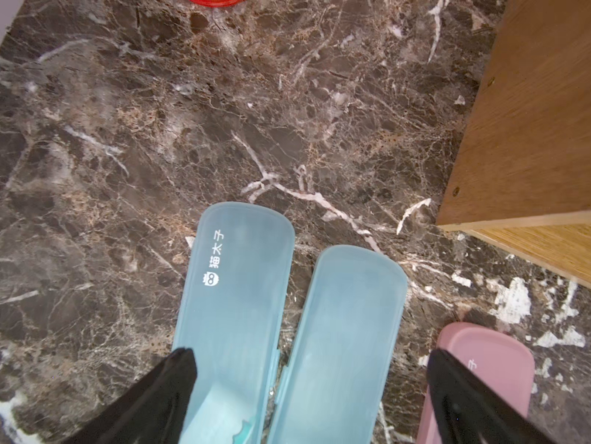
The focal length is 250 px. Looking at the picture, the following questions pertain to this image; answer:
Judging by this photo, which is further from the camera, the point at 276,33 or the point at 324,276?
the point at 276,33

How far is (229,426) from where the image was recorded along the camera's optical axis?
183 mm

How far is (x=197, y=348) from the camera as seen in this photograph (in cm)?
18.6

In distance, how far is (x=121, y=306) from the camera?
203mm

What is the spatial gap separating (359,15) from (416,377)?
0.30 m

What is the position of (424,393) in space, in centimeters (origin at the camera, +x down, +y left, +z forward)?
(13.5, -10.9, 20.2)

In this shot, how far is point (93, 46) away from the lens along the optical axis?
0.709 feet

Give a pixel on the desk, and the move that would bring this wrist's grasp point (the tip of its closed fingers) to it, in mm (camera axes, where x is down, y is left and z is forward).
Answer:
[117,154], offset (-102, 149, 115)

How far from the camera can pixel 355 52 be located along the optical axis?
0.22 metres

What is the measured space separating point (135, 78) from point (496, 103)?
0.962 ft

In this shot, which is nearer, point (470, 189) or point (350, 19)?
point (470, 189)

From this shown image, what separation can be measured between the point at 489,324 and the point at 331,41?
0.890ft

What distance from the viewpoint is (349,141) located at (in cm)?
21.4

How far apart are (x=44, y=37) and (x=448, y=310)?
0.40 metres

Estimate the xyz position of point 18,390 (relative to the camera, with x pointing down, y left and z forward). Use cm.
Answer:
(11.7, 20.5, 19.8)

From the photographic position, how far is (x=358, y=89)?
0.22 meters

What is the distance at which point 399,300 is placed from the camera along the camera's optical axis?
0.19m
